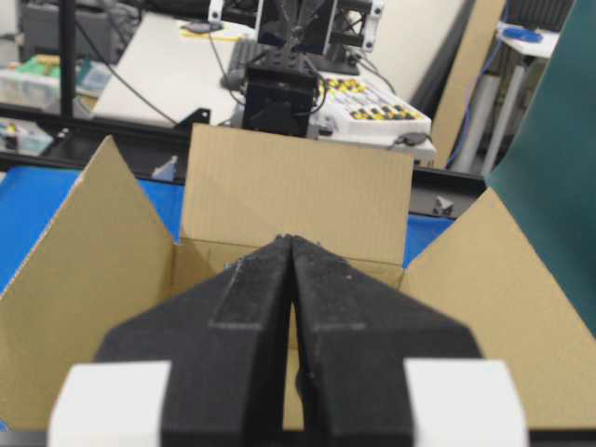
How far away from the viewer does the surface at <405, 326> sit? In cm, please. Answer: 9.6 centimeters
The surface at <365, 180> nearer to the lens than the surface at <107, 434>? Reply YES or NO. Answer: NO
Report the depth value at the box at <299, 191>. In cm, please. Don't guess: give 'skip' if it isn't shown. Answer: 39.2 centimeters
